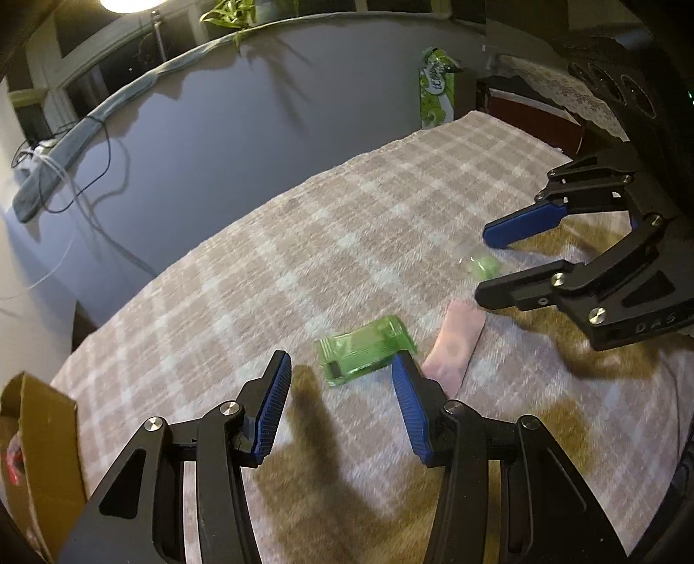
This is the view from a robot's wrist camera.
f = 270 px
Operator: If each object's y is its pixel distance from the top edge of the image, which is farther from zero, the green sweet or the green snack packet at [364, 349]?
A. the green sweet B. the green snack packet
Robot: B.
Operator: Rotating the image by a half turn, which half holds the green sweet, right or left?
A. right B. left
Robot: B.
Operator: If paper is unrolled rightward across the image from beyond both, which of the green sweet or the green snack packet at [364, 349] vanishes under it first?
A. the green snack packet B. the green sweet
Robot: A.
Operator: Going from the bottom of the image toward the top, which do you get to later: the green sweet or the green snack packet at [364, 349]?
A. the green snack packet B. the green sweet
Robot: B.
